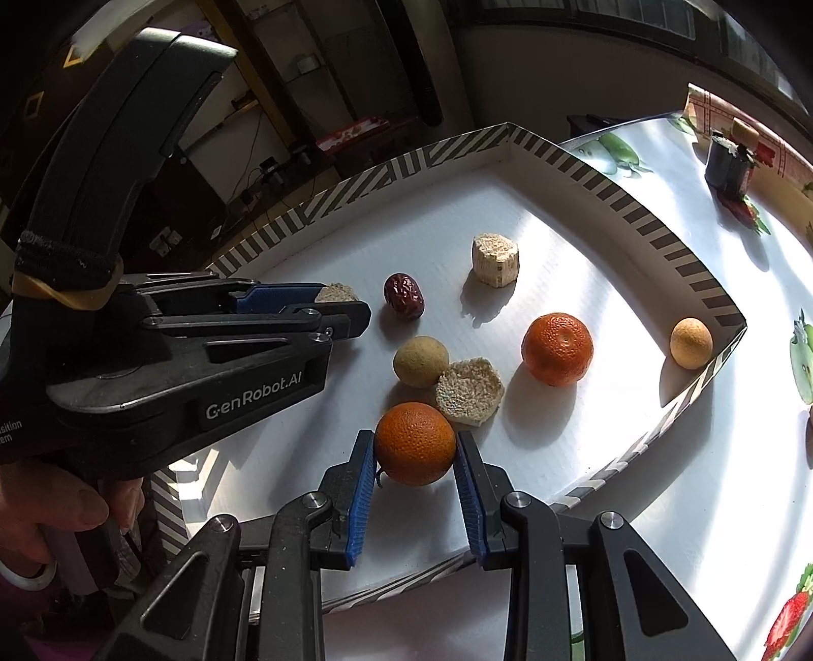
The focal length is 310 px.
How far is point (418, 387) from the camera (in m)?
0.143
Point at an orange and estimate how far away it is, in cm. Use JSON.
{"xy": [416, 444], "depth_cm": 10.6}
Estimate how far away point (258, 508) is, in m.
0.147
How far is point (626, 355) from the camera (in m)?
0.135
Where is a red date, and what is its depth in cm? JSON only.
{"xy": [402, 292], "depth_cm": 16.2}
